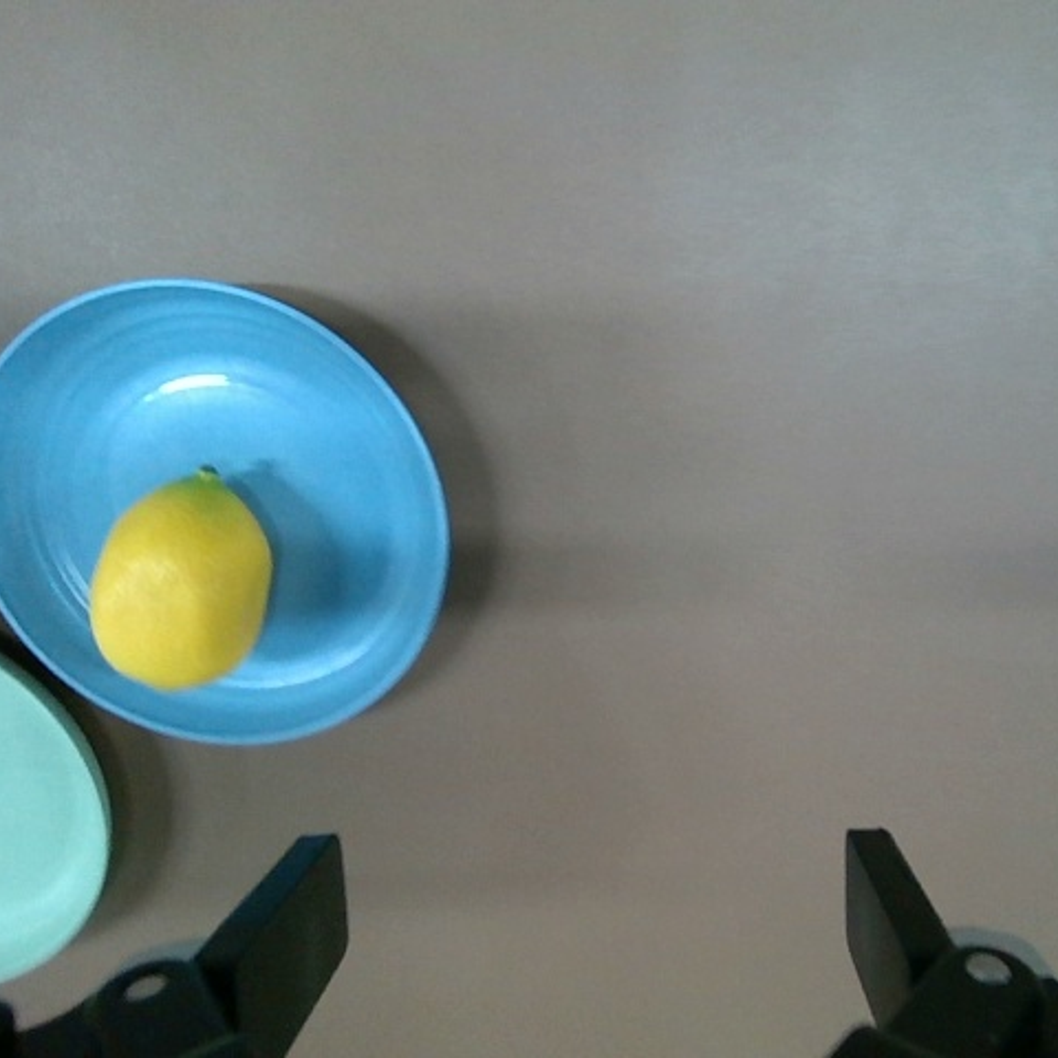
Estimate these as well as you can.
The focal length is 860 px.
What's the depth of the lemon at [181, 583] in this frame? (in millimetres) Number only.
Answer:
326
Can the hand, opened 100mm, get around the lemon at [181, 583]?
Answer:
yes
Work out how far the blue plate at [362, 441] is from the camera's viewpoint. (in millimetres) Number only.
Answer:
358
